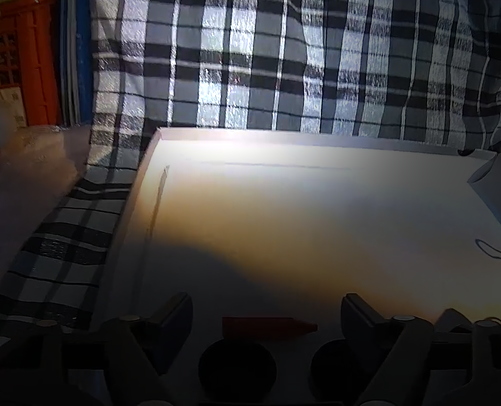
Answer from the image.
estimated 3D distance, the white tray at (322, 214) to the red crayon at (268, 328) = 108mm.
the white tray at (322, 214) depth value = 260mm.
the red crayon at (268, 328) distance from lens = 176mm.
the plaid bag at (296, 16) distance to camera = 279mm.
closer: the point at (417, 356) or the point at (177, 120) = The point at (417, 356).
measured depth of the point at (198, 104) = 296mm.
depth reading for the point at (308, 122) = 306mm.
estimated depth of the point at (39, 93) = 316mm.
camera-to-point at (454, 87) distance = 301mm.
